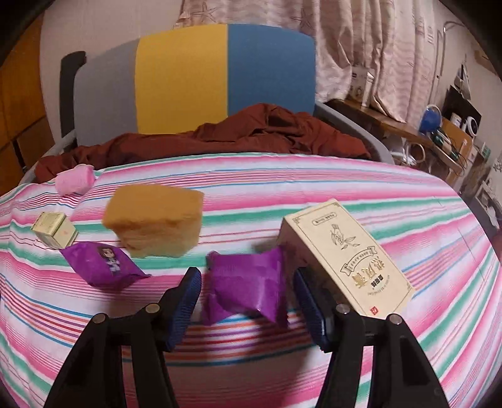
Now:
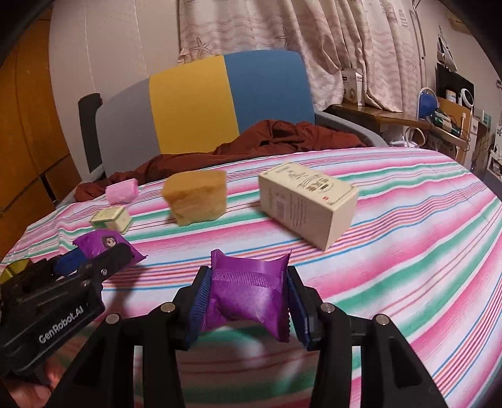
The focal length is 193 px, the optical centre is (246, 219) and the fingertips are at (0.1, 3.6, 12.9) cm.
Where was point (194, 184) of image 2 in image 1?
[150, 213]
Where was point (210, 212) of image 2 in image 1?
[175, 246]
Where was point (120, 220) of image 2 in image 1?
[60, 234]
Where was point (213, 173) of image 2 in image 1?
[182, 195]
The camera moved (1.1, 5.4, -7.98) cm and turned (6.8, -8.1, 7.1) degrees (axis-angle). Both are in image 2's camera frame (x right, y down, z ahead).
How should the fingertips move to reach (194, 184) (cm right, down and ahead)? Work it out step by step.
In image 1: (150, 213)
Lens distortion: small
With the camera's turn undone = (150, 213) rotated by (-6.8, 8.1, -7.1) degrees = (183, 245)
Disparity in y = 245 − 184 = 61 px
Pixels from centre = 245 − 219 = 26 px
Depth = (focal length × move down − pixels from centre × move ahead) ÷ disparity = (193 × 5.4 − 26 × (-7.98)) ÷ 61 = (1042.2 − (-207.48)) ÷ 61 = 1249.68 ÷ 61 = 20.5 cm
Right of the camera ≈ -5.7 cm
Down from the camera ≈ -3.9 cm
From the fingertips = (right, down, depth) − fingertips = (-5.7, -3.9, 20.5) − (0.1, 3.6, 12.9) = (-5.8, -7.5, 7.6) cm
Would closing now pinch that exact spot? no
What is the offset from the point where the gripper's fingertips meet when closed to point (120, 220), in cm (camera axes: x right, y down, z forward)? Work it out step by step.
In image 1: (60, 234)
Lens distortion: too large to triangulate
Depth ≈ 23.0 cm
Right of the camera ≈ -17.7 cm
Down from the camera ≈ 0.1 cm
From the fingertips = (right, down, depth) − fingertips = (-17.7, 0.1, 23.0) − (0.1, 3.6, 12.9) = (-17.8, -3.5, 10.1) cm
Would closing now pinch that exact spot? no
